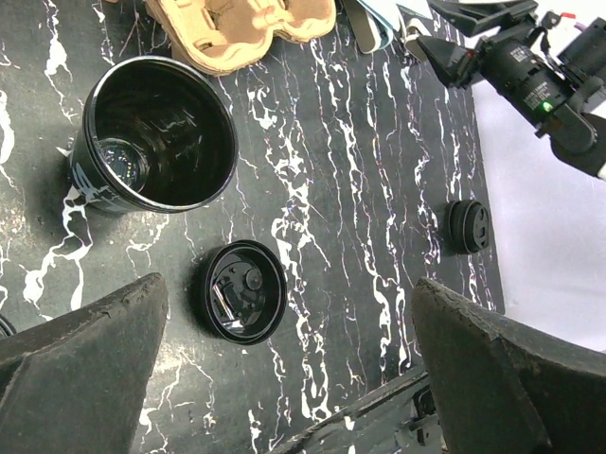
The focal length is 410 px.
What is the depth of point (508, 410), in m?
0.080
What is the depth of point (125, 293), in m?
0.115
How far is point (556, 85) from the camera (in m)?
0.466
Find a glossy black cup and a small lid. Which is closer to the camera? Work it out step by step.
Glossy black cup: pixel (155, 148), depth ≈ 30.0 cm
Small lid: pixel (244, 278), depth ≈ 37.3 cm
Depths: 30.0 < 37.3
Closer: glossy black cup
